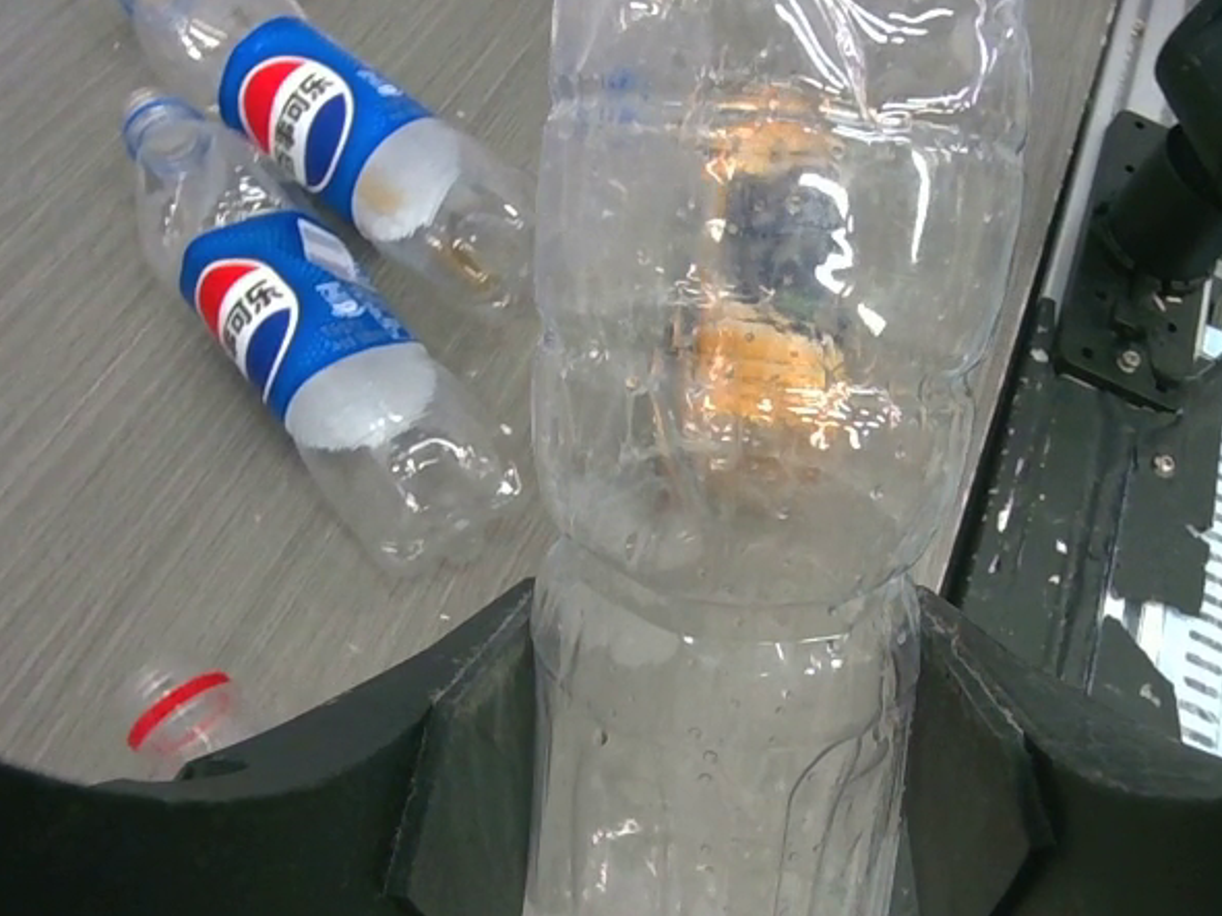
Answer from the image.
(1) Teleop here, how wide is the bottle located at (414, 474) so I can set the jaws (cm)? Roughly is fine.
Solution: My estimate is 6 centimeters.
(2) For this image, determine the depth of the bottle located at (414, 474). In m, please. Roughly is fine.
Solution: The camera is 0.29 meters from the bottle located at (414, 474).
